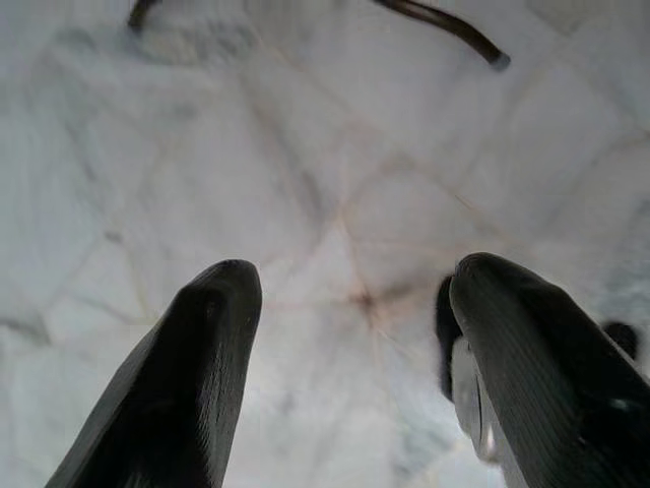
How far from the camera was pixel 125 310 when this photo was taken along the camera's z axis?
755 millimetres

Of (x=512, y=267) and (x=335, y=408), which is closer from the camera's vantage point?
(x=512, y=267)

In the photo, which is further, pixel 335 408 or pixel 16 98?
pixel 16 98

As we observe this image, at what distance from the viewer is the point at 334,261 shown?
676 millimetres

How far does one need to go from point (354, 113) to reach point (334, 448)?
0.550 metres

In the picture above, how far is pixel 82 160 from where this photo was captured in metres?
0.803

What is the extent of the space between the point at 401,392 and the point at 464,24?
1.829 feet

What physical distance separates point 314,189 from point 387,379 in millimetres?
329

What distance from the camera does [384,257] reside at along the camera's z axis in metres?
0.663

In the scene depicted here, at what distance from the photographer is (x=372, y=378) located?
66.1cm

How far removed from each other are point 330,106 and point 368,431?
535mm

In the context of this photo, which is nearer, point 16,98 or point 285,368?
point 285,368

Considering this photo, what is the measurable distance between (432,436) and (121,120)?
799 millimetres

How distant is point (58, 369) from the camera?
79.4 centimetres

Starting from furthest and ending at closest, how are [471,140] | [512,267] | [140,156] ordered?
[140,156], [471,140], [512,267]

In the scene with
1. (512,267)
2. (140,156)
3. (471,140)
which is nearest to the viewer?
(512,267)

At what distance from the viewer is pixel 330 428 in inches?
26.44

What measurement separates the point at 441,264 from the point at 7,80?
925mm

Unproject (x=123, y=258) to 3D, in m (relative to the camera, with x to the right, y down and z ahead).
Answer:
(-0.383, 0.021, 0.761)

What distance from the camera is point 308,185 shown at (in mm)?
686

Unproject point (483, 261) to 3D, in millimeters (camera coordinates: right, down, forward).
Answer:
(35, 3, 94)

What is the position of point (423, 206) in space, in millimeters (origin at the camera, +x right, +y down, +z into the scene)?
(148, -64, 657)

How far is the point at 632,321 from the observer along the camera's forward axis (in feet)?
2.027
